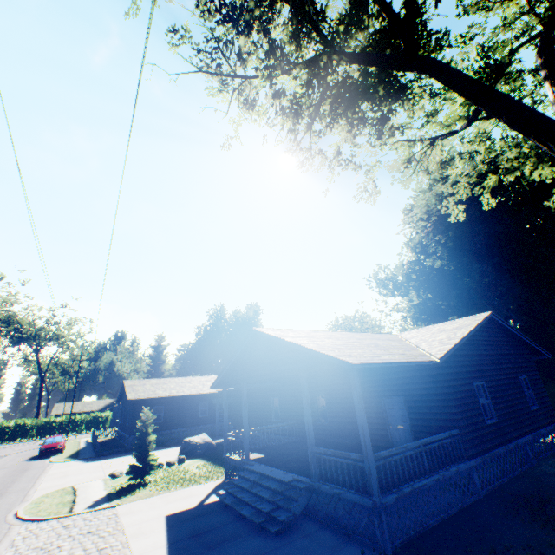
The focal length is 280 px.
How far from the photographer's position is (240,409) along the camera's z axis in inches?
964

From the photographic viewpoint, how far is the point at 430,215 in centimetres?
2622

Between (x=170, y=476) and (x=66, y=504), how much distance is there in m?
4.82

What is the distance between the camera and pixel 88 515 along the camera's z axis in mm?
10961

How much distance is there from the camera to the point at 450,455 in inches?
406

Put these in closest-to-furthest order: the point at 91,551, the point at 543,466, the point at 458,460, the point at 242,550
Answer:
the point at 242,550 → the point at 91,551 → the point at 458,460 → the point at 543,466

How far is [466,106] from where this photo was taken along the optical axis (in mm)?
10016

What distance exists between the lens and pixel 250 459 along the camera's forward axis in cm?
1300

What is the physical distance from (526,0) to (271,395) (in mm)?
22021

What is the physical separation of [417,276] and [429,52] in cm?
2458

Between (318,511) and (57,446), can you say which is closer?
(318,511)

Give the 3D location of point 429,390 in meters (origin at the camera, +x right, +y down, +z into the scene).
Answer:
(6.17, 4.59, 11.25)

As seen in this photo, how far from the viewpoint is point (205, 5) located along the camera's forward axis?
802 centimetres

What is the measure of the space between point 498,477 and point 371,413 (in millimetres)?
4883

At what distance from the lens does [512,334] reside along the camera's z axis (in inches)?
607

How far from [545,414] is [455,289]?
12.2 m

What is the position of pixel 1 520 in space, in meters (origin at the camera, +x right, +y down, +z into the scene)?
(-11.38, 10.03, 11.44)

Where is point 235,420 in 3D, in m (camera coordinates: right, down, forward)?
(-3.80, 12.88, 25.05)

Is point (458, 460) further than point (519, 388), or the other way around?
point (519, 388)

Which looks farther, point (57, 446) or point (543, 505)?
point (57, 446)

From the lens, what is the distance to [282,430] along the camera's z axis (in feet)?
62.5

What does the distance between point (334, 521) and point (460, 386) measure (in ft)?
23.1

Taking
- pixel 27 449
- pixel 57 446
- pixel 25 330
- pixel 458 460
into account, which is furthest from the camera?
pixel 25 330
